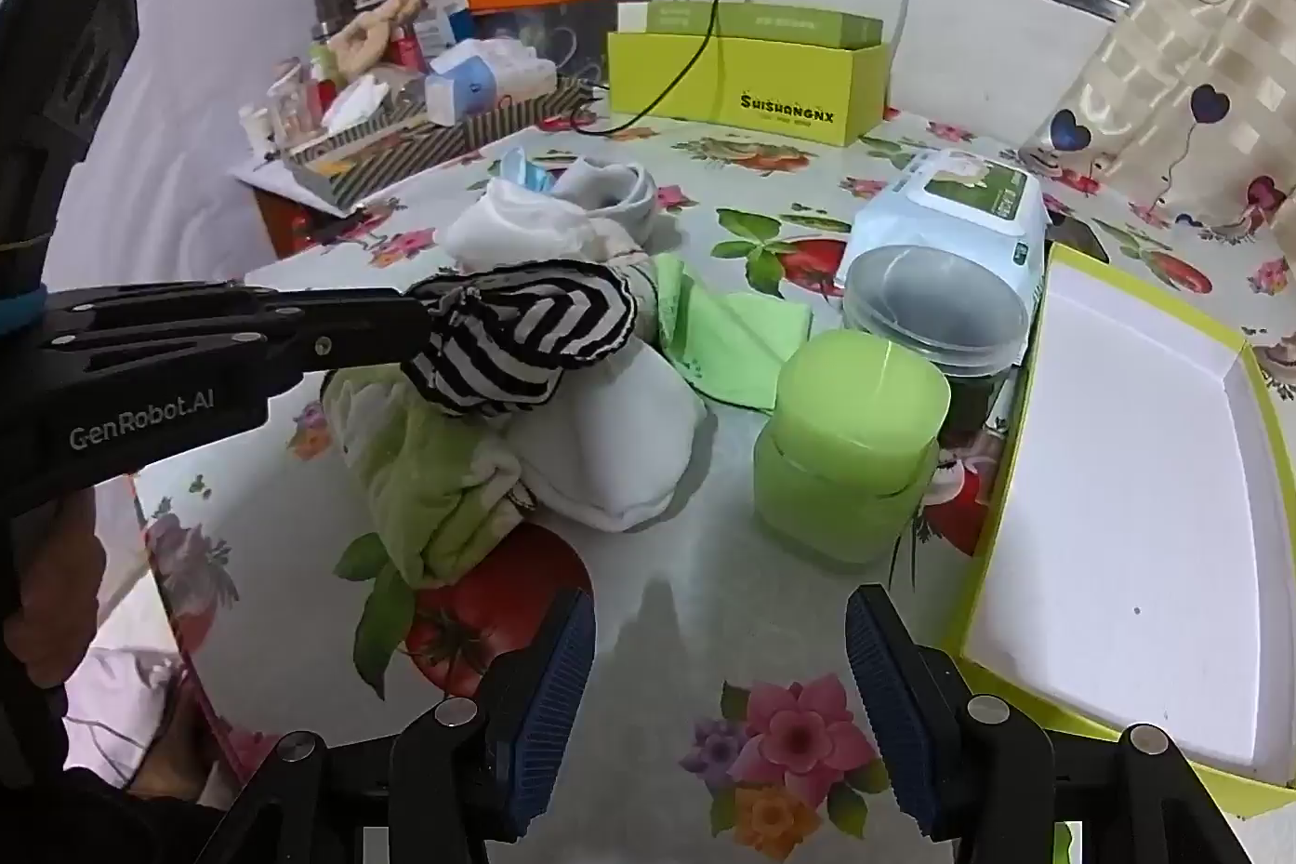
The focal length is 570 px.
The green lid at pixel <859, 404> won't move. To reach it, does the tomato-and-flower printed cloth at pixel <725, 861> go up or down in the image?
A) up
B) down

A) up

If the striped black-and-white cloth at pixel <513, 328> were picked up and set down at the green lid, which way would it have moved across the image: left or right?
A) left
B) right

B) right

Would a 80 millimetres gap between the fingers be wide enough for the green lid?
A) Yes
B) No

A) Yes

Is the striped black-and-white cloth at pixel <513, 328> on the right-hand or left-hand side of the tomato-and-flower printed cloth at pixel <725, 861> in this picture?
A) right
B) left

B) left

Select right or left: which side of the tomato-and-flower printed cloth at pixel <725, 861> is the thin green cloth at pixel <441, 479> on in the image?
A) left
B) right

A) left

